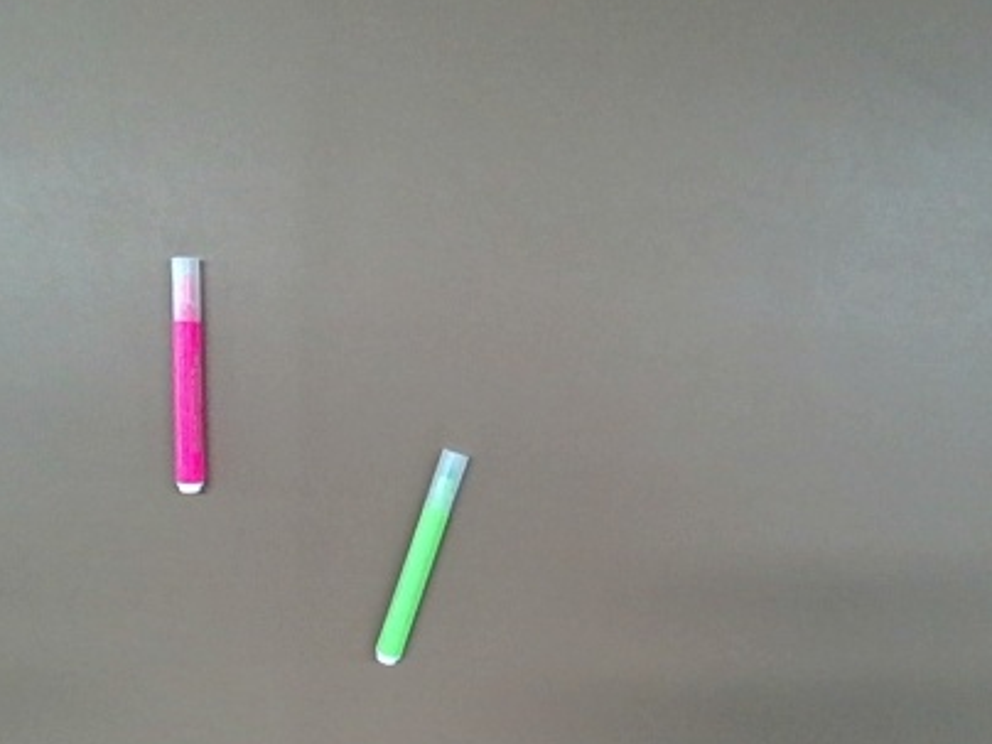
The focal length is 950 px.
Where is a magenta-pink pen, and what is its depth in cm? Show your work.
Location: (185, 266)
Opposite edges: (189, 259), (189, 492)
Span in the image = 492 − 259 = 233 px
Actual span ≈ 13.2 cm
Depth = focal length × actual span ÷ span in the image = 950 × 13.2 ÷ 233 = 53.8 cm
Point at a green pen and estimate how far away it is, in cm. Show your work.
Location: (453, 462)
Opposite edges: (385, 664), (455, 452)
Span in the image = √((455 − 385)² + (664 − 452)²) = 223 px
Actual span ≈ 13.3 cm
Depth = focal length × actual span ÷ span in the image = 950 × 13.3 ÷ 223 = 56.7 cm
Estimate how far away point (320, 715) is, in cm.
58.2
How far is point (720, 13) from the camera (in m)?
0.514
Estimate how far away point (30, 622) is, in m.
0.573
